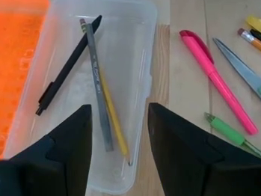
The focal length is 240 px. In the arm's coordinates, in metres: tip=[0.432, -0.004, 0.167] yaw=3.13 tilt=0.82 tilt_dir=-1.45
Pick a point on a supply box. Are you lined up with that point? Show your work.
Supply box: at (114, 78)
Where the gripper would land if lowered straight down: (132, 158)
Offset right in the image: about -0.016 m
Offset up in the image: about 0.093 m
Image right, in the arm's axes = (cos(yaw), sin(yaw)) = (cos(3.13), sin(3.13)) = (-1.000, 0.012)
Image up, in the arm's axes = (-sin(yaw), cos(yaw)) = (-0.012, -1.000)
Move = offset right * image right + offset up * image up = -0.016 * (-1.000, 0.012) + 0.093 * (-0.012, -1.000) = (0.015, -0.093) m
New position = tip + move = (0.432, -0.004) + (0.015, -0.093) = (0.447, -0.097) m
Length of the move = sqrt(0.015^2 + (-0.093)^2) = 0.094 m
Lined up (within 0.02 m)? 0.094 >= 0.02, so no
